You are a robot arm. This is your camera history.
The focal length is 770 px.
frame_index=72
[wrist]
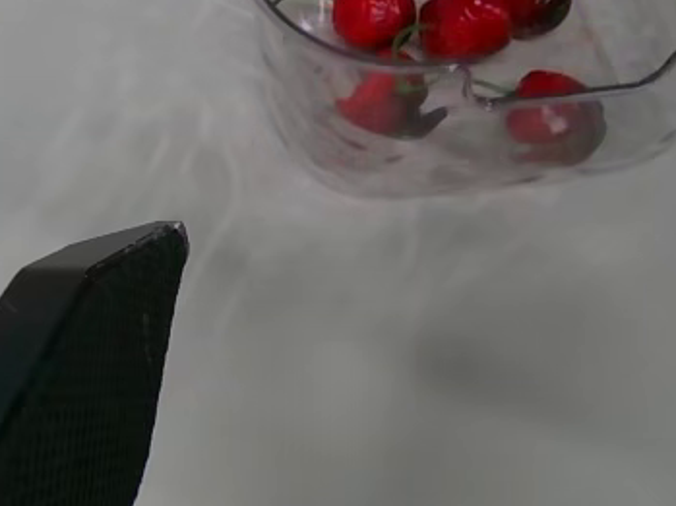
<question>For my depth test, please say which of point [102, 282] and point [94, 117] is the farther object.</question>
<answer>point [94, 117]</answer>
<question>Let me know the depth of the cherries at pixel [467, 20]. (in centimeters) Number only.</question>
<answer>25.9</answer>
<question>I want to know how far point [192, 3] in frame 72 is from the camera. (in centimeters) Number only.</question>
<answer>27.4</answer>
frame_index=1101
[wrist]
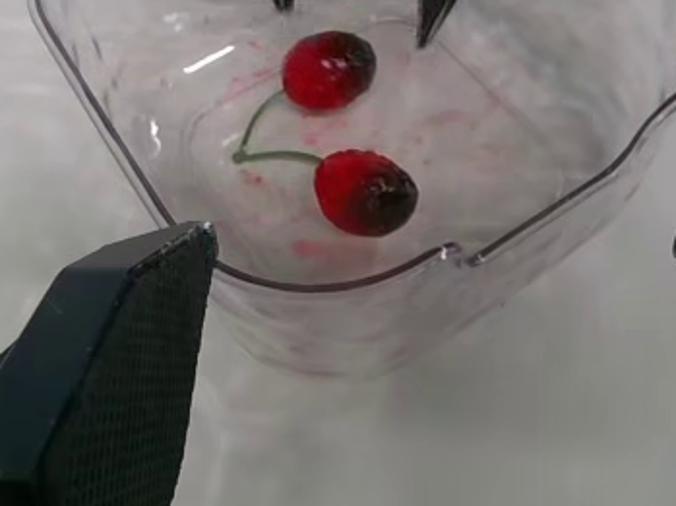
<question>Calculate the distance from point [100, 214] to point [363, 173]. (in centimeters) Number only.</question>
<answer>8.4</answer>
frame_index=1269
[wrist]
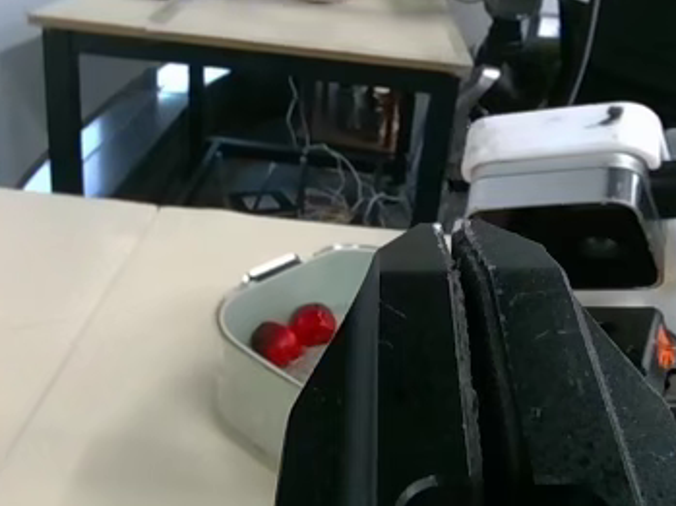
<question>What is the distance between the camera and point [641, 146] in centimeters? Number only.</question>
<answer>15.3</answer>
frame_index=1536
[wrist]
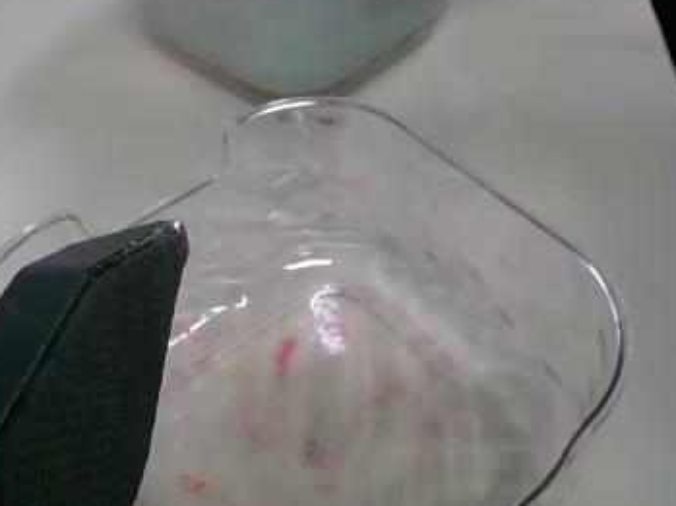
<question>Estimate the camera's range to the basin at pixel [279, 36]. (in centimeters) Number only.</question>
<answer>34.6</answer>
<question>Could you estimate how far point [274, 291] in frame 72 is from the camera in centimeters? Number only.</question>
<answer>22.6</answer>
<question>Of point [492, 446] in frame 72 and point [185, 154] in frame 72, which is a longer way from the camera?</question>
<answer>point [185, 154] in frame 72</answer>
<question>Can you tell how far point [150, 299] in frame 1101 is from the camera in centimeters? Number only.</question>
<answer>8.0</answer>
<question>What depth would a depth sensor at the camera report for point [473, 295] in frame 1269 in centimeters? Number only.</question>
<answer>7.6</answer>
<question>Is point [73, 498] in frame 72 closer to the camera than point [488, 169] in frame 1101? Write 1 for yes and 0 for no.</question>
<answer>1</answer>
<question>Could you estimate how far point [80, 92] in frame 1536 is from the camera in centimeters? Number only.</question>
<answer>40.2</answer>
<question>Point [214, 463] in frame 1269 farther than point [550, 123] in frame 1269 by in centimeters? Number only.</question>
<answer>27.3</answer>
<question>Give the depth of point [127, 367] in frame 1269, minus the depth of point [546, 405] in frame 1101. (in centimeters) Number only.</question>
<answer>29.2</answer>
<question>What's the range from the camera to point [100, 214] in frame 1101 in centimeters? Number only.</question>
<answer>24.7</answer>
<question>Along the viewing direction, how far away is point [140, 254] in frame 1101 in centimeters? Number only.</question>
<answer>8.5</answer>
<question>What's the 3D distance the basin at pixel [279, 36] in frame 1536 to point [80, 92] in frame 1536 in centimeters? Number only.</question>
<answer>12.1</answer>
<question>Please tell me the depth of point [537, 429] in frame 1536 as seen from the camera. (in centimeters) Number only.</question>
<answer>26.1</answer>
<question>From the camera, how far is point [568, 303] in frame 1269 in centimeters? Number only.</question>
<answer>7.3</answer>
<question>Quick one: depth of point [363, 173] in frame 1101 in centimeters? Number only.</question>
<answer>23.4</answer>
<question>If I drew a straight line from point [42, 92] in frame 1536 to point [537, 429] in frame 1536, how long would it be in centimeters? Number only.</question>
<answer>30.0</answer>
